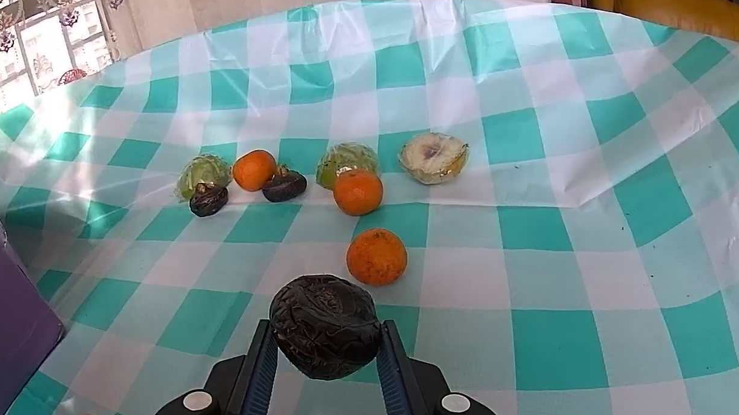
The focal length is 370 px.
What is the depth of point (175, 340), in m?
0.23
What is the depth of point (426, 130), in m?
0.37
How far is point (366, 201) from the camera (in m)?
0.30
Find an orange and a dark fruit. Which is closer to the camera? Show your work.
Orange: pixel (375, 255), depth ≈ 22.6 cm
Dark fruit: pixel (324, 326), depth ≈ 10.9 cm
Depths: 10.9 < 22.6
Closer: dark fruit
